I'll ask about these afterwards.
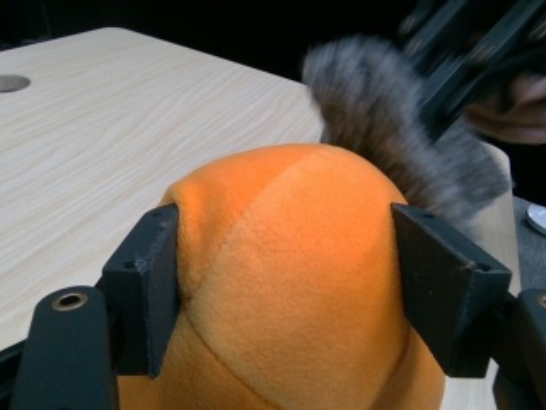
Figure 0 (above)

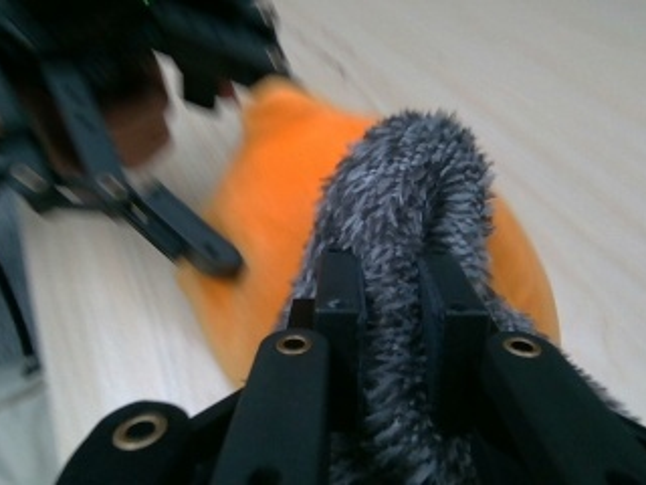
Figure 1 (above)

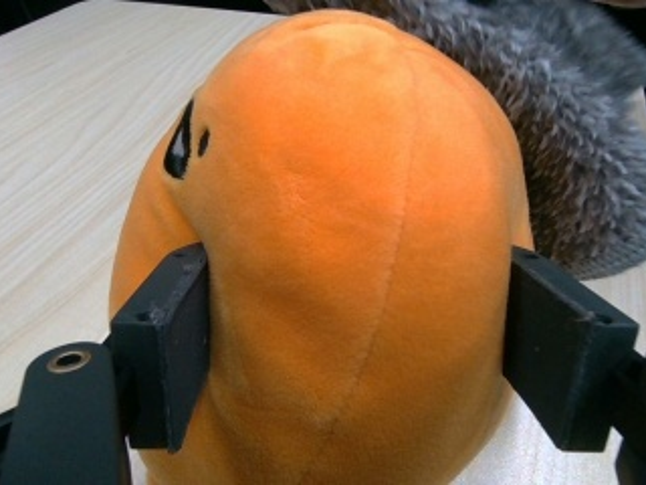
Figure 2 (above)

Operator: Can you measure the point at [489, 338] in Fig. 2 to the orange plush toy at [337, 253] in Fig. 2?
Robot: Close to 32 millimeters.
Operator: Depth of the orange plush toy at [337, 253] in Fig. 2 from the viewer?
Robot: About 67 millimeters from the camera.
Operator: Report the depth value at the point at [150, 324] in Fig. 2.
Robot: About 62 millimeters from the camera.
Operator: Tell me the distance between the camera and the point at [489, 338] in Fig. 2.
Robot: 76 millimeters, roughly.
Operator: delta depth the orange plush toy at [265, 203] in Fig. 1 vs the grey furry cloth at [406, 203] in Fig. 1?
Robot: It's 47 millimeters farther away.
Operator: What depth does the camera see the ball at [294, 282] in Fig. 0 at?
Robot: 82 millimeters or so.
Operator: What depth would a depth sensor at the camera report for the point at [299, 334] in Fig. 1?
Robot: It's about 71 millimeters away.
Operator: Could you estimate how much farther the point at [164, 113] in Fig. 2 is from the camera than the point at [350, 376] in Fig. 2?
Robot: Just about 249 millimeters.
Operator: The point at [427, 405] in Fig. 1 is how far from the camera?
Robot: That's 80 millimeters.
